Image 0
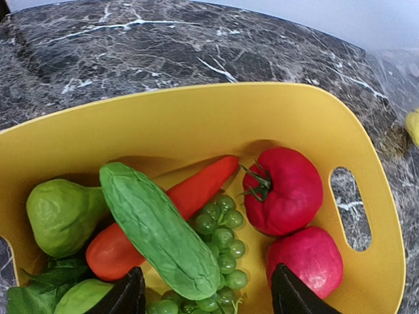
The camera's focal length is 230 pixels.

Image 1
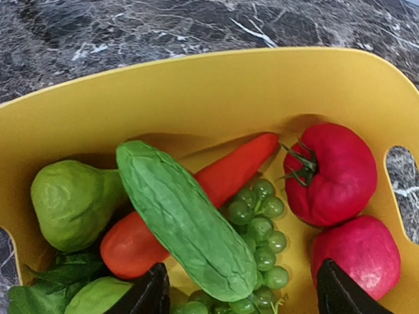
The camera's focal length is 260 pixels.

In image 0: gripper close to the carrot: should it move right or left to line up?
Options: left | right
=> left
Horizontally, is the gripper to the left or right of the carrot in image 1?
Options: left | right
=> right
